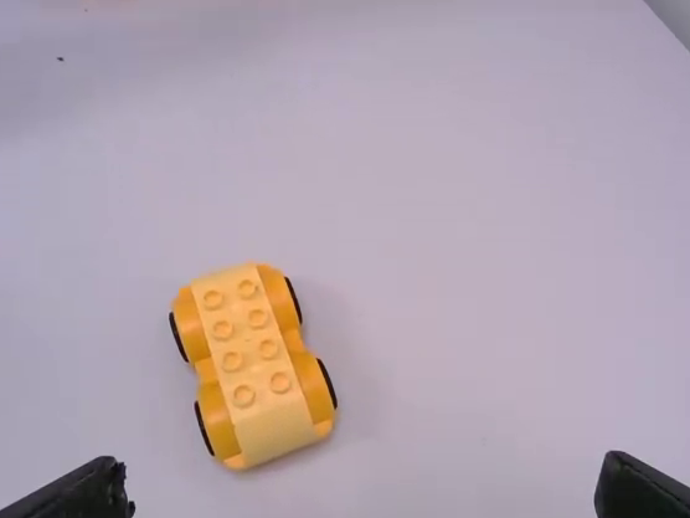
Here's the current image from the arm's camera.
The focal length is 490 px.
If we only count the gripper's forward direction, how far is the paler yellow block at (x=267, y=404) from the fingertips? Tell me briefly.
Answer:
Roughly 0.093 metres ahead of the tips.
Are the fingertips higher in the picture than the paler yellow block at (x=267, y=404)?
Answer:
No.
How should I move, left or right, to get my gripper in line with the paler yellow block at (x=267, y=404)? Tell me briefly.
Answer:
Left, that's it.
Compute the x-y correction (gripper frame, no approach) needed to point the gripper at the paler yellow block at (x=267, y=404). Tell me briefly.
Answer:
The gripper should go 0.039 metres left and 0.053 metres down.
